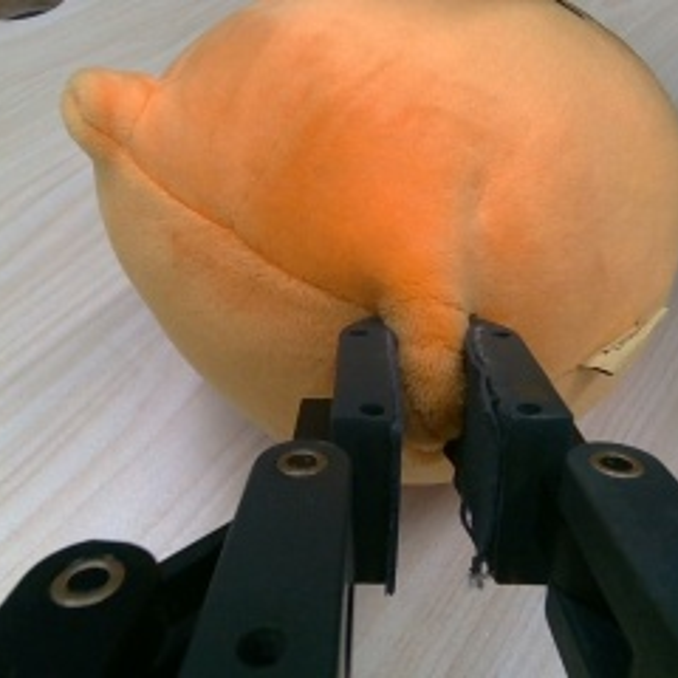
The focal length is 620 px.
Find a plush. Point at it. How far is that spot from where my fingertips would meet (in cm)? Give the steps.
Where the fingertips would meet: at (425, 379), depth: about 11.4 cm
Plush: at (399, 162), depth: about 9.4 cm
Ahead = object depth - fingertip depth = 9.4 - 11.4 = -2.0 cm
Right of the fingertips: about -0.6 cm
Down from the fingertips: about -3.5 cm
Total distance = sqrt(ahead^2 + right^2 + down^2) = sqrt((-2.0)^2 + (-0.6)^2 + (-3.5)^2) = 4.1 cm
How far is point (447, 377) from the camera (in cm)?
9.3
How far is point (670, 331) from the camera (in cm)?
20.1
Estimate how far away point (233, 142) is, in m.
0.094
